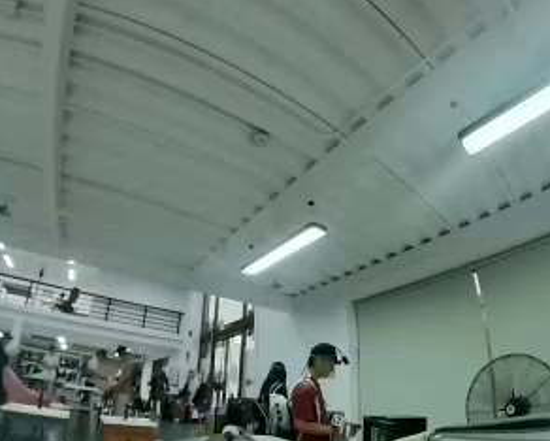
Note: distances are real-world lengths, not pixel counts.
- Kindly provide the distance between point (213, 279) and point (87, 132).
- 2.6 metres
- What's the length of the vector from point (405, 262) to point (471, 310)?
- 0.9 metres
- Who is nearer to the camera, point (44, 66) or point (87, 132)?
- point (44, 66)
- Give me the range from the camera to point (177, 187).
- 2.4 metres
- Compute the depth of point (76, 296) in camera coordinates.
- 3.8 metres
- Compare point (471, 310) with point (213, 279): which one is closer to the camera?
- point (471, 310)
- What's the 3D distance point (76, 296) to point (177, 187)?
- 3.1 metres
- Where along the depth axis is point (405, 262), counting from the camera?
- 3.4 metres
